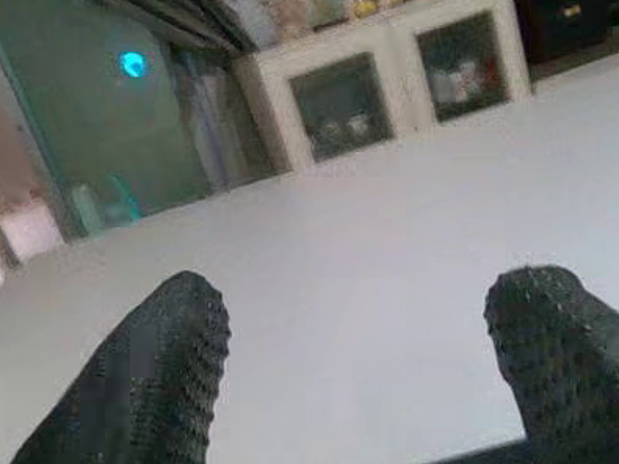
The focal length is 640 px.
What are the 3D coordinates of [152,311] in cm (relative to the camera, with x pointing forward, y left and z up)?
(8.6, 2.1, -1.1)

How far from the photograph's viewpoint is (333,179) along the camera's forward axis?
0.759 m

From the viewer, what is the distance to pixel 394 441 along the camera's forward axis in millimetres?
291

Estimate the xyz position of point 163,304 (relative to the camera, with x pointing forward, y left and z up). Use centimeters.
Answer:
(8.8, 2.0, -1.0)

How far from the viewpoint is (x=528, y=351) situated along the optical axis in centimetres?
9.1

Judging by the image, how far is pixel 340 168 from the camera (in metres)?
0.781

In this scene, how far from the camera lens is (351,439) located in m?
0.302

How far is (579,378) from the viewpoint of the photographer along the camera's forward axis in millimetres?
77

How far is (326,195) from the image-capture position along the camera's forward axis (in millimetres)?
722

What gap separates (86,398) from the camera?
68 millimetres

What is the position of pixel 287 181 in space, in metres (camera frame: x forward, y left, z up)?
(0.799, 0.028, 0.063)

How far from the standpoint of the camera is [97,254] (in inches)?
30.27
